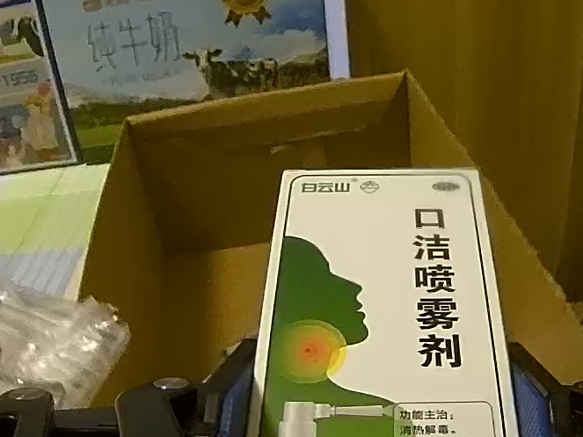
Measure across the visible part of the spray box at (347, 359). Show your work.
Actual size ≈ 4.9 cm
Edges: (256, 359), (508, 361)
Size in the image = √((508 - 256)² + (361 - 359)²) = 252 px
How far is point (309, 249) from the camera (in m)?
0.148
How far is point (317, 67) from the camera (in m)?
0.623
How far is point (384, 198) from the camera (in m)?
0.160
